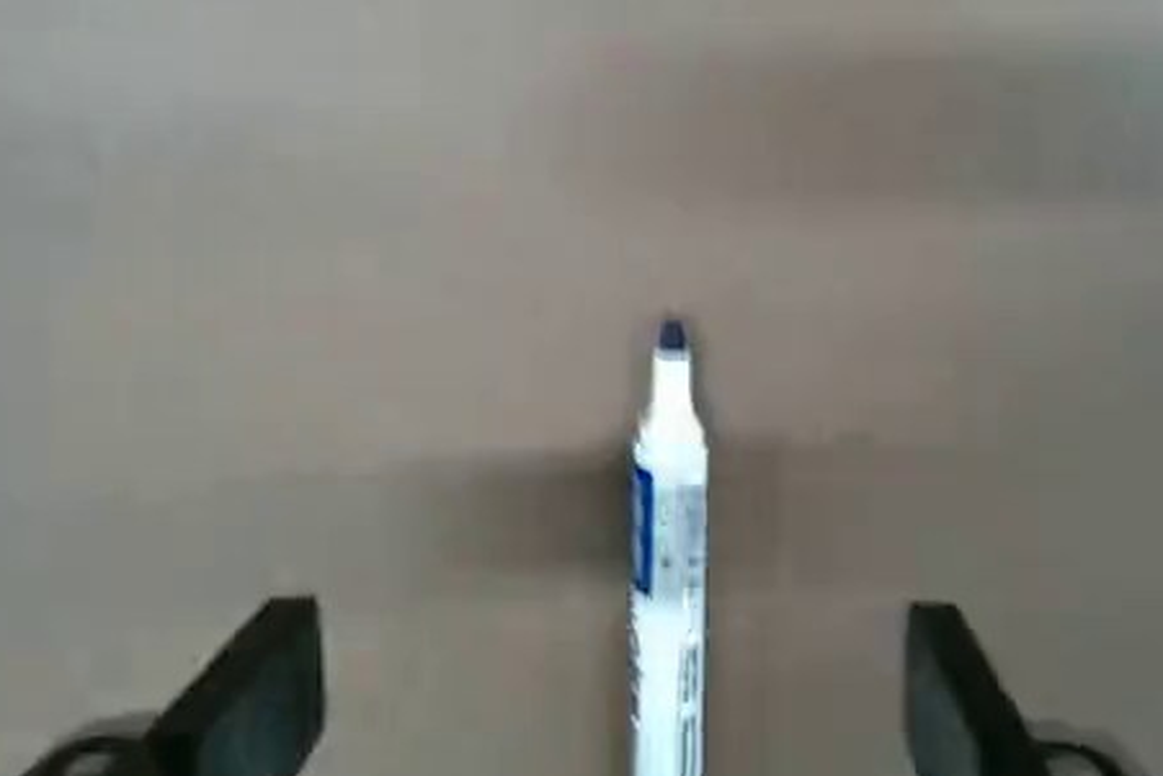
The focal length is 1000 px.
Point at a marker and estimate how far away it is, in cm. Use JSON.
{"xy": [671, 447], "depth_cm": 21.1}
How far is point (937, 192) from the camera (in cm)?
20.6
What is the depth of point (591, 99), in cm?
20.4
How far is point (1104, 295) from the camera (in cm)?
20.9
